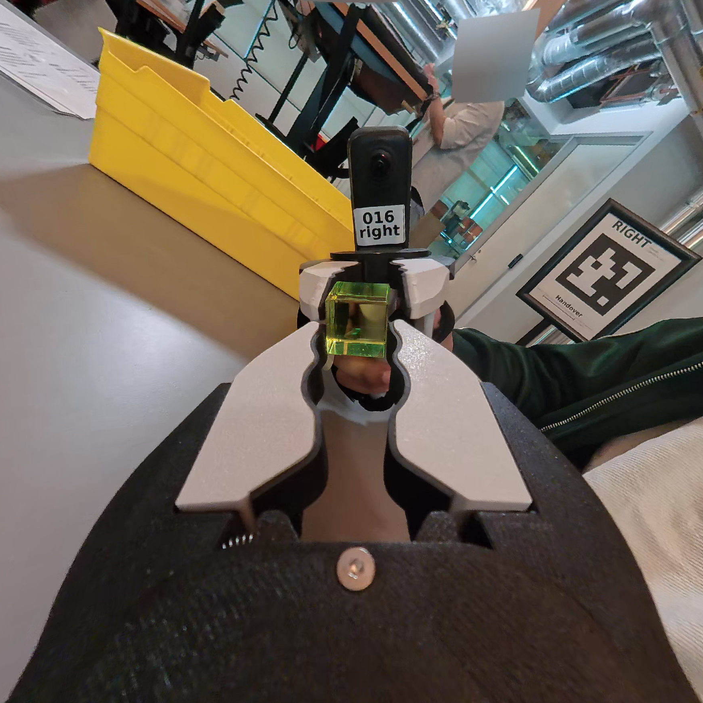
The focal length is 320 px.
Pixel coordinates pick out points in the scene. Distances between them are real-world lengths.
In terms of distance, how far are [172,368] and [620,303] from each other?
1.002 m

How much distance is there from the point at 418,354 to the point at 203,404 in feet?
0.213

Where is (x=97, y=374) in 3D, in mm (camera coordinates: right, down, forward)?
(-128, 11, 168)

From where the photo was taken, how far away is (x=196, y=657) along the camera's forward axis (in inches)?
1.68

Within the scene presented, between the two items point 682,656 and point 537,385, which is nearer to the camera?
point 682,656

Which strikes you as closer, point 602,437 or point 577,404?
point 602,437

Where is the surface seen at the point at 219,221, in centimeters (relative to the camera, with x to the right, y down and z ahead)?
(-13.0, -12.9, 32.2)

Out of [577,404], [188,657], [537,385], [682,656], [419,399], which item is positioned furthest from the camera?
[537,385]

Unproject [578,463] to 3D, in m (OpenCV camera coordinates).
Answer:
(0.242, 0.119, 0.337)

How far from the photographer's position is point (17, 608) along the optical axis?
4.01 inches

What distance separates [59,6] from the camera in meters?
2.107

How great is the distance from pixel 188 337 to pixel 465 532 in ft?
0.703

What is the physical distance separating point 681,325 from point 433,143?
1850 millimetres

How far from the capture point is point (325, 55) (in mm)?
1978

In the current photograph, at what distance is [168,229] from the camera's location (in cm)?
30.7

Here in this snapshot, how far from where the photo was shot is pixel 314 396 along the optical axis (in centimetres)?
10.6

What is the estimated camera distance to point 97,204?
10.48 inches

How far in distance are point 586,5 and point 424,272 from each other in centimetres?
321.9

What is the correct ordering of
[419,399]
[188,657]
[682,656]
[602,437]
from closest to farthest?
[188,657] < [419,399] < [682,656] < [602,437]

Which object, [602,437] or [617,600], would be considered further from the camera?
[602,437]

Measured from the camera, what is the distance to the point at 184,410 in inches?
7.25

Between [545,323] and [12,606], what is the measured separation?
1.039m

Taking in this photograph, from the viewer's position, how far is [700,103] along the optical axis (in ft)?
6.407
